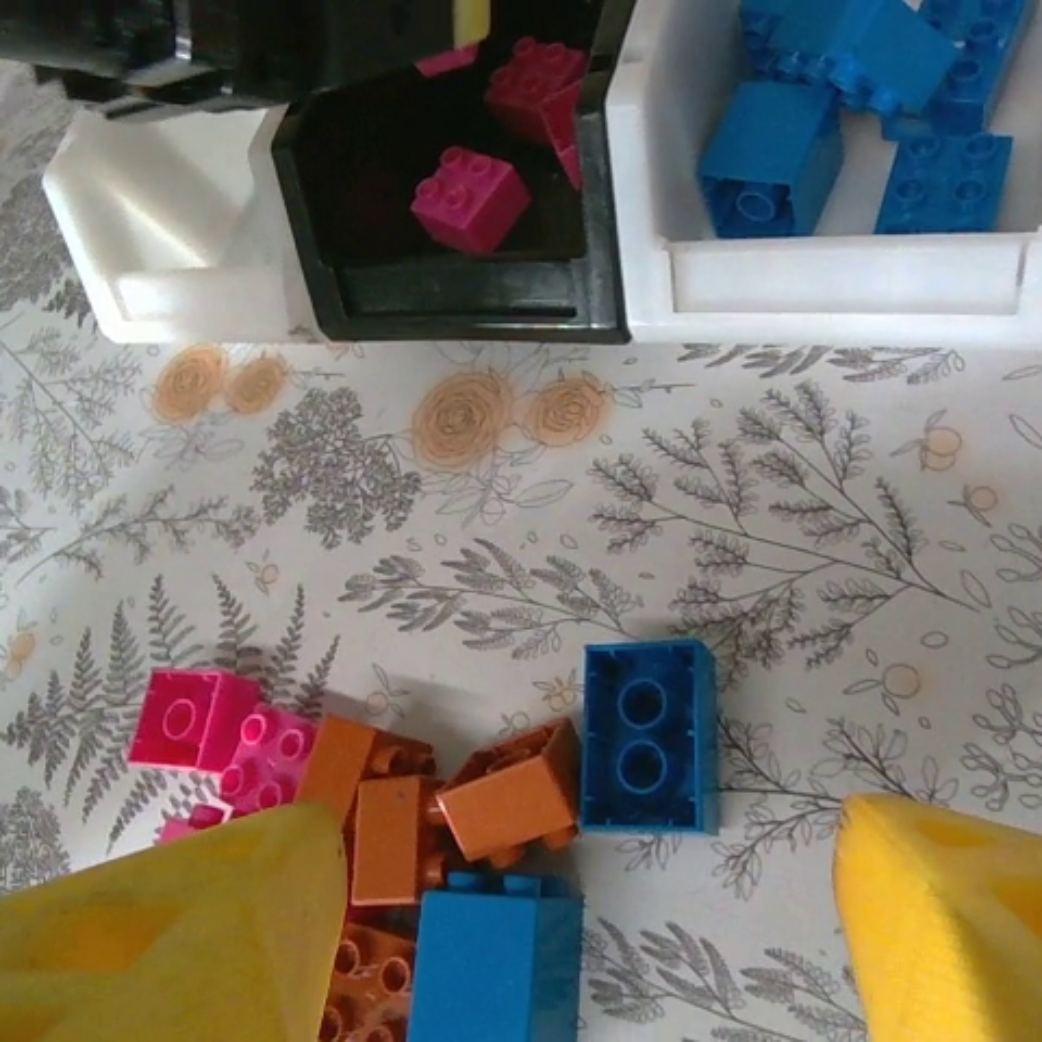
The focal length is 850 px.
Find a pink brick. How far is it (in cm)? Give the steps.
Position in the image: (474, 200)
Endpoints: (435, 174), (508, 229)
Apparent size = sqrt((508 - 435)^2 + (229 - 174)^2) = 91 px
Actual size: about 3.6 cm
Distance = focal length * actual size / apparent size = 850 * 3.6 / 91 = 33.6 cm
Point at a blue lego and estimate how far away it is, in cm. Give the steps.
Position in the image: (498, 934)
Endpoints: (417, 955), (578, 963)
Apparent size = sqrt((578 - 417)^2 + (963 - 955)^2) = 161 px
Actual size: about 4.0 cm
Distance = focal length * actual size / apparent size = 850 * 4.0 / 161 = 21.1 cm
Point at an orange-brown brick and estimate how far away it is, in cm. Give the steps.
Position in the image: (513, 797)
Endpoints: (448, 826), (577, 776)
Apparent size = sqrt((577 - 448)^2 + (826 - 776)^2) = 138 px
Actual size: about 3.5 cm
Distance = focal length * actual size / apparent size = 850 * 3.5 / 138 = 21.6 cm
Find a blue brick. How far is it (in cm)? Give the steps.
Position in the image: (647, 693)
Endpoints: (650, 643), (650, 830)
Apparent size = 830 - 643 = 187 px
Actual size: about 4.7 cm
Distance = focal length * actual size / apparent size = 850 * 4.7 / 187 = 21.4 cm
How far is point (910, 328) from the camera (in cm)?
22.3
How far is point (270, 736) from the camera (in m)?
0.259
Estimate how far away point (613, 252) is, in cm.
24.6
